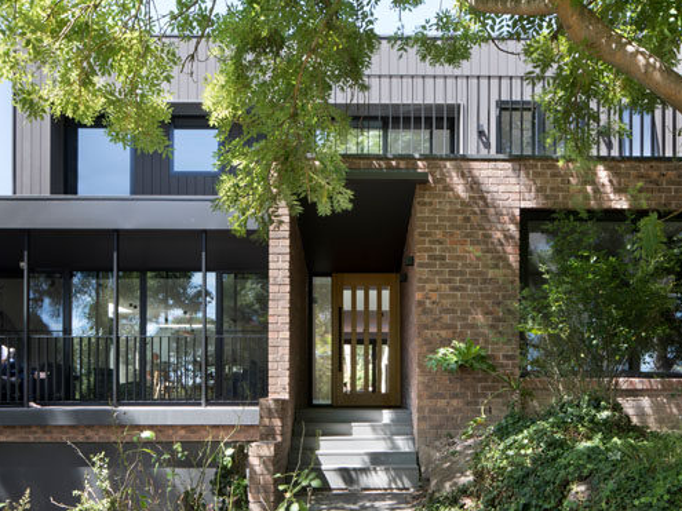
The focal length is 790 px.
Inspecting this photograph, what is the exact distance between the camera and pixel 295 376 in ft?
38.1

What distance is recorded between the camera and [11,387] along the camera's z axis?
448 inches

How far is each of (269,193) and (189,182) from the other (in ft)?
22.7

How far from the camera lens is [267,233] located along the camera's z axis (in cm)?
923

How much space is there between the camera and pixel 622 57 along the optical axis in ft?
20.6

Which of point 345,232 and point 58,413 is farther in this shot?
point 345,232

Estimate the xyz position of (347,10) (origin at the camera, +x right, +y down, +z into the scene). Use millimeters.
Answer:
(69, -2367, 7604)

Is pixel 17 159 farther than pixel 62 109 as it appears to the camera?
Yes

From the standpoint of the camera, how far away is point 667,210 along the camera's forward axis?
10.1 meters

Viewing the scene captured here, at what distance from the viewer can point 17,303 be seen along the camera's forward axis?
45.3 feet

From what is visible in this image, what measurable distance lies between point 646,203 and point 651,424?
2.82 m

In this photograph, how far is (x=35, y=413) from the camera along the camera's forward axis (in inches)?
398

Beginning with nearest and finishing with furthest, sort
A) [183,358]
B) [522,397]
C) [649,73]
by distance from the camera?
[649,73] → [522,397] → [183,358]

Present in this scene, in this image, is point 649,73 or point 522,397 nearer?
point 649,73

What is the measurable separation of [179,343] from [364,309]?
4.08m

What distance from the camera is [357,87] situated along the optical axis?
9359 mm

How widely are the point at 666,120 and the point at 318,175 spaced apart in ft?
18.9

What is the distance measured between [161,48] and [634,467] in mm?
6937

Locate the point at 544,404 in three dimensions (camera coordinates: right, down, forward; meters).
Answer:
(2.54, 1.85, 9.73)

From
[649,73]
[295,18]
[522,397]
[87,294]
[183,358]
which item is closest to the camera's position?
[649,73]

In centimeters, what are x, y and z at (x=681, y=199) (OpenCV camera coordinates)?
(440, -73, 1004)

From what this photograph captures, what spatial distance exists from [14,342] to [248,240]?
4.37 metres

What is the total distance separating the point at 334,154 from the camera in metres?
7.94
